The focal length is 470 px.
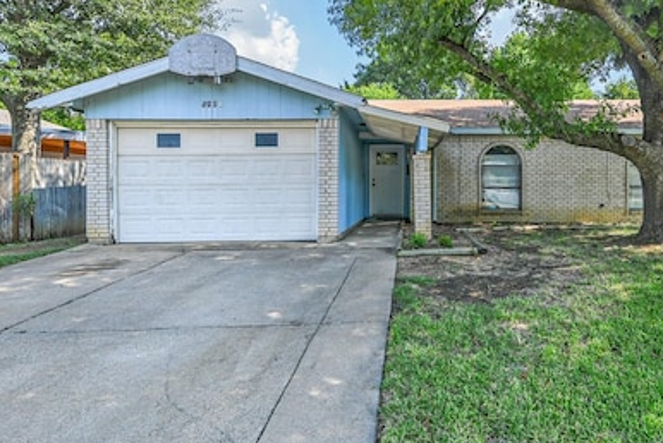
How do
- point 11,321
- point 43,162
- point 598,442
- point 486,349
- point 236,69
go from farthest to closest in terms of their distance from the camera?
point 43,162 → point 236,69 → point 11,321 → point 486,349 → point 598,442

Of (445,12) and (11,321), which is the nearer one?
(11,321)

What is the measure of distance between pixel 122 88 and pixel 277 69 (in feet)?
9.82

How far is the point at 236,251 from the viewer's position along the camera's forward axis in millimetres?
8859

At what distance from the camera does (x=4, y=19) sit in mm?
12429

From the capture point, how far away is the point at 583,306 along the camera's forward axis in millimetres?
4727

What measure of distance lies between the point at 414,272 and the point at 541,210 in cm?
730

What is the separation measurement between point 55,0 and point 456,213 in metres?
11.6

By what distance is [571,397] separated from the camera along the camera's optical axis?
9.40 ft

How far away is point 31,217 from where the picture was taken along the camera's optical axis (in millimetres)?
11013

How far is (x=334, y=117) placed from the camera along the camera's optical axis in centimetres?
880

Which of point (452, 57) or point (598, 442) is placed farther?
point (452, 57)

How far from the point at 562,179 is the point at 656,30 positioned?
5.38 m

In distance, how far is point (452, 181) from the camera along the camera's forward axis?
12.6m

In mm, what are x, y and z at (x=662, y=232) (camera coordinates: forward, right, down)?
(7738, 6122, 226)

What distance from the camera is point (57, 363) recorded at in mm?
4117

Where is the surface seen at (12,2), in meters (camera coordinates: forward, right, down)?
(12.66, -7.57, -5.41)

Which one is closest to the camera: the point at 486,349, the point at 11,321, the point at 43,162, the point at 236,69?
the point at 486,349

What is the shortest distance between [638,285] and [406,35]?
18.7ft

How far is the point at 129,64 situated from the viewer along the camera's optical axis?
12773 millimetres

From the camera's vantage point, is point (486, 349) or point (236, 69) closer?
point (486, 349)

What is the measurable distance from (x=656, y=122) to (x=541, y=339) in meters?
6.19

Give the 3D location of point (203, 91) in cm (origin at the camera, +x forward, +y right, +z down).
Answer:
(913, -228, -245)
